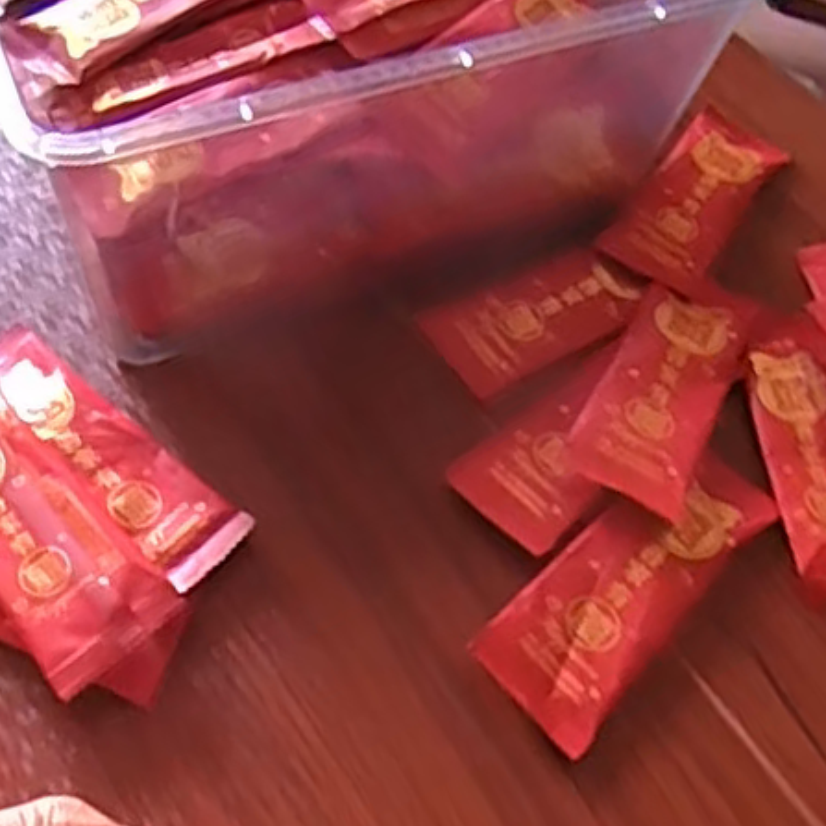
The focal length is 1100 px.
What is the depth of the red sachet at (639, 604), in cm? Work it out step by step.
Opposite edges: (721, 462), (522, 710)
True size ≈ 11.5 cm
Size in the image = √((721 − 522)² + (710 − 462)²) = 318 px
Depth = focal length × true size / size in the image = 1100 × 11.5 / 318 = 39.8 cm
